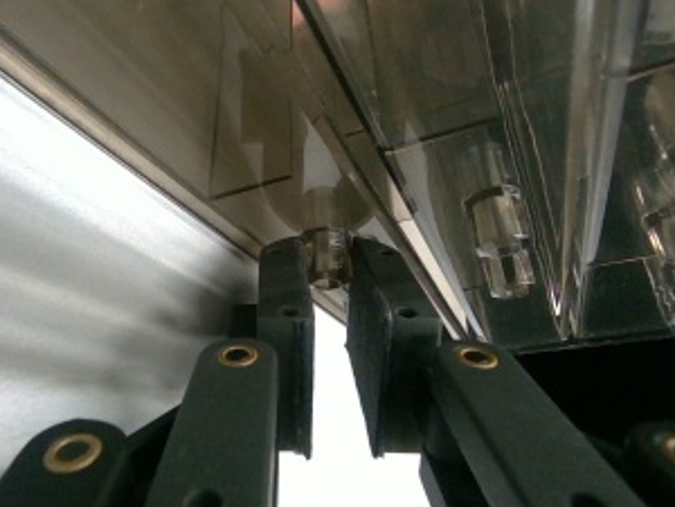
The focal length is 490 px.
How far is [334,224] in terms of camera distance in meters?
0.089

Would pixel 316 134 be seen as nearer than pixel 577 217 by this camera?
Yes

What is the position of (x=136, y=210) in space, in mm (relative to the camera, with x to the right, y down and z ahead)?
(-34, -7, 79)

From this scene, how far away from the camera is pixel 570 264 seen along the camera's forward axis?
0.366 feet

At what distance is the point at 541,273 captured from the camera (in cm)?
11.8

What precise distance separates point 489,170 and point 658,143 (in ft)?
0.075

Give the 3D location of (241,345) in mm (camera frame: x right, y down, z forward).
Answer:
(-14, 13, 68)

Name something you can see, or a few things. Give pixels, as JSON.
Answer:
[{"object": "small clear knob", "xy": [325, 251]}]

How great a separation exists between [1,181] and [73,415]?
33 millimetres

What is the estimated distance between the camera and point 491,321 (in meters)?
0.172

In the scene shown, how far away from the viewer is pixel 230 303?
0.091 metres

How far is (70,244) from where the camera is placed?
2.66 inches

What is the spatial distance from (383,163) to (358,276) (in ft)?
0.091

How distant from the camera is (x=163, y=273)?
0.086 meters

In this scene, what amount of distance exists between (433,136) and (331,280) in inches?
1.35

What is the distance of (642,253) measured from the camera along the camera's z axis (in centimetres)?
10.7

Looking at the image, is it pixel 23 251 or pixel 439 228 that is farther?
pixel 439 228

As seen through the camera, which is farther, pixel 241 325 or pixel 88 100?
pixel 241 325
